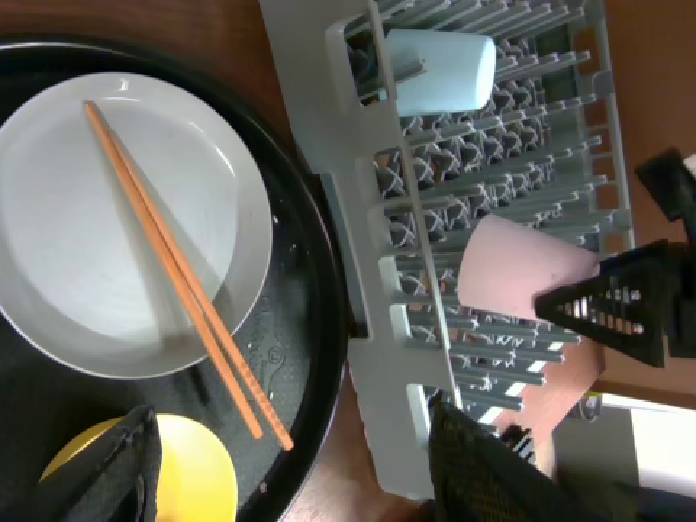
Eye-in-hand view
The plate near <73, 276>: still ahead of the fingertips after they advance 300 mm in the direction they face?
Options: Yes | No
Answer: No
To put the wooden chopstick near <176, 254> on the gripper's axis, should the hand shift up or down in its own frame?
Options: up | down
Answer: down
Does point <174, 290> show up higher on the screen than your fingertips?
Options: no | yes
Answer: yes
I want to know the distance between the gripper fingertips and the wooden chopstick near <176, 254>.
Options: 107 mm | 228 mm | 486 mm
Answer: 228 mm
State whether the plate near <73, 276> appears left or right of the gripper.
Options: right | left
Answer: left
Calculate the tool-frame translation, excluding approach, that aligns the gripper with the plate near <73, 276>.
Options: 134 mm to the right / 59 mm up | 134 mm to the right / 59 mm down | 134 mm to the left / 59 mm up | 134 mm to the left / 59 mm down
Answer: 134 mm to the left / 59 mm down
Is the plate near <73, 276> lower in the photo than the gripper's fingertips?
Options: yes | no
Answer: no
